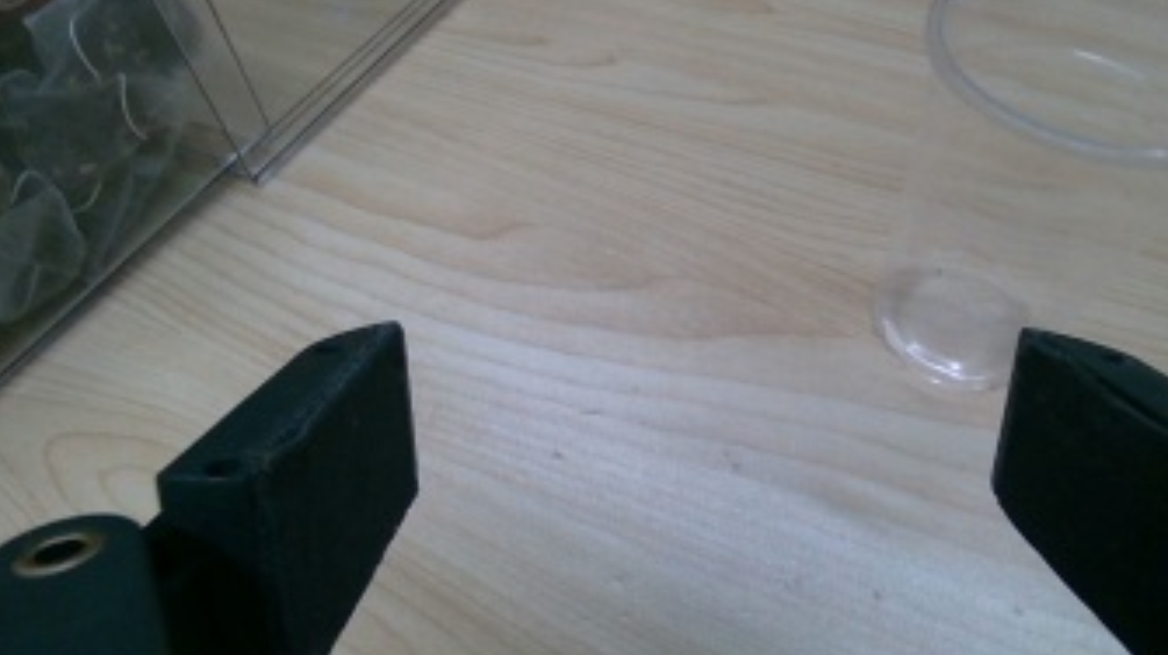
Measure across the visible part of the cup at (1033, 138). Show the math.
Physical size ≈ 6.5 cm
Edge pixels: (927, 22), (1134, 249)
Apparent size = sqrt((1134 - 927)^2 + (249 - 22)^2) = 307 px
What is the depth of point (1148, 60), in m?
0.179
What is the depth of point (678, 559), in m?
0.187
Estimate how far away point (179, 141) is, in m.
0.242
